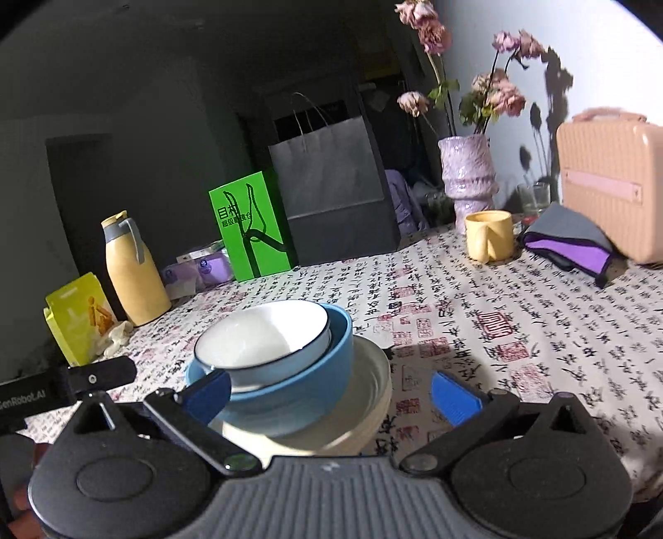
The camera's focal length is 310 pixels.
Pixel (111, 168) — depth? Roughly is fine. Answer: 2.66 metres
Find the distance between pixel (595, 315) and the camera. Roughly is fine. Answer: 0.29 metres
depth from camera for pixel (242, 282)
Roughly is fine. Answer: 0.85 metres
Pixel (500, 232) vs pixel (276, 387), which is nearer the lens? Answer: pixel (276, 387)
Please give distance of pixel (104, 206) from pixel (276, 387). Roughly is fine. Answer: 3.70 metres
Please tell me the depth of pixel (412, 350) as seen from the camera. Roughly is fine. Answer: 0.36 metres
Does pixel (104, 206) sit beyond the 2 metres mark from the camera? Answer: yes
